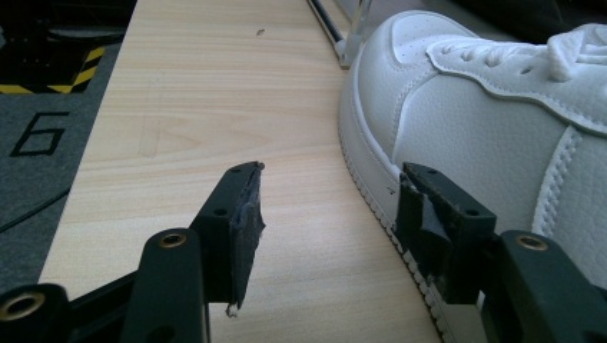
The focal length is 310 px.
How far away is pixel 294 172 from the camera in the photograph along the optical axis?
175 mm

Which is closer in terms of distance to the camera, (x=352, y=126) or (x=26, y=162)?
(x=352, y=126)

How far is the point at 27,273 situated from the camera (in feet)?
2.120

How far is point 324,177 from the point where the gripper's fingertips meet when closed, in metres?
0.063

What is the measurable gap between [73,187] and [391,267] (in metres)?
0.157

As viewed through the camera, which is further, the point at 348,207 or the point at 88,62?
the point at 88,62

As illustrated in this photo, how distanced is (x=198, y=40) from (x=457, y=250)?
0.844ft

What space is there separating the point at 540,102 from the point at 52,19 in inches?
61.02

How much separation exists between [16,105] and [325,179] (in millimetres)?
1209

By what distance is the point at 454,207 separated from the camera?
0.073 m

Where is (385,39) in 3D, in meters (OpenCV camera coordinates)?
(0.050, -0.079, 0.184)

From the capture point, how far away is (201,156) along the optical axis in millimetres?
173

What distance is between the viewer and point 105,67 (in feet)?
3.731

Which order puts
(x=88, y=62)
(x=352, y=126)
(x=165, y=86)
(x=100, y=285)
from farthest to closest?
(x=88, y=62) → (x=165, y=86) → (x=352, y=126) → (x=100, y=285)

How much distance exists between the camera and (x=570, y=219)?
0.260 ft

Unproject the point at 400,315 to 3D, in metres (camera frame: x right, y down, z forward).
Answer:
(0.041, 0.061, 0.129)

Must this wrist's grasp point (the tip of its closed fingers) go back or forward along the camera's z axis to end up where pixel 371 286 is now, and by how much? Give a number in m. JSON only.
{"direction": "forward", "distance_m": 0.023}

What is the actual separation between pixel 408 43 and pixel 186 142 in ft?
0.457

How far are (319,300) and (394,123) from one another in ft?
0.285

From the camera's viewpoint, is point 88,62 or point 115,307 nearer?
point 115,307

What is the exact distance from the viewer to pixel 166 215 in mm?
146

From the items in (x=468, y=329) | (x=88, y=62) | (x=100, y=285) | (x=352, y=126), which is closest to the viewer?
(x=468, y=329)

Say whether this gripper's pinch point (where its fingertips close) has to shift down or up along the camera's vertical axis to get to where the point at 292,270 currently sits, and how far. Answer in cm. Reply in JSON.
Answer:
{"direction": "down", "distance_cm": 3.7}

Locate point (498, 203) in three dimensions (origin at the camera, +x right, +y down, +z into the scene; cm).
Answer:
(6.3, 1.1, 9.8)

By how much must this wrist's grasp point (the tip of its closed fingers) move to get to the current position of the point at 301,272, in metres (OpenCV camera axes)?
(-0.011, 0.038, 0.023)

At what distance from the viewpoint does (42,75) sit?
3.483 ft

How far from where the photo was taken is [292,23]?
12.09 inches
